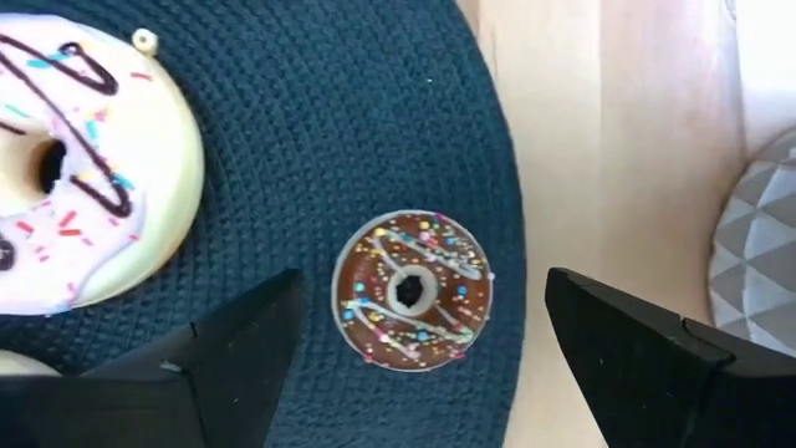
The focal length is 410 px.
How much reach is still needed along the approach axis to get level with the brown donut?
1.0 centimeters
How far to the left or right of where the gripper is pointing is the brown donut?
left 0.5 centimeters
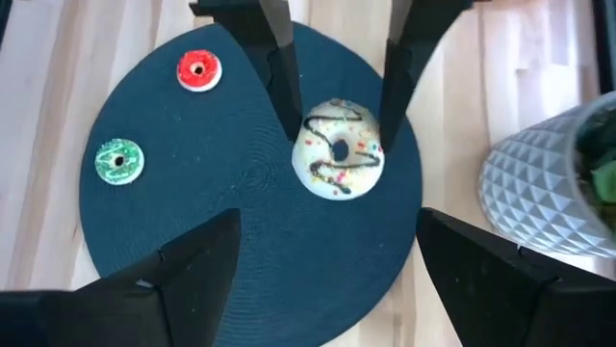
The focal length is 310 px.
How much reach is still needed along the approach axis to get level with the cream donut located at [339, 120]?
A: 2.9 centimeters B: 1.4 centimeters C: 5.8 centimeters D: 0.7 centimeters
C: 5.8 centimeters
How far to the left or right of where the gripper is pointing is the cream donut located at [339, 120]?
right 0.6 centimeters
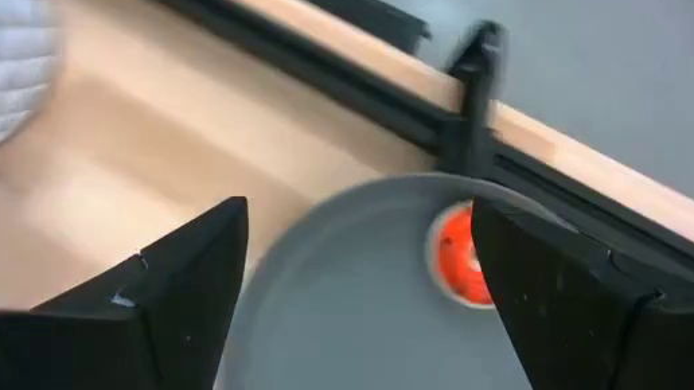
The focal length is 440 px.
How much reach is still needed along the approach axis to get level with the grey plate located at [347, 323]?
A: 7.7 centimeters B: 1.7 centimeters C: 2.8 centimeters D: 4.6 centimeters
A: 7.7 centimeters
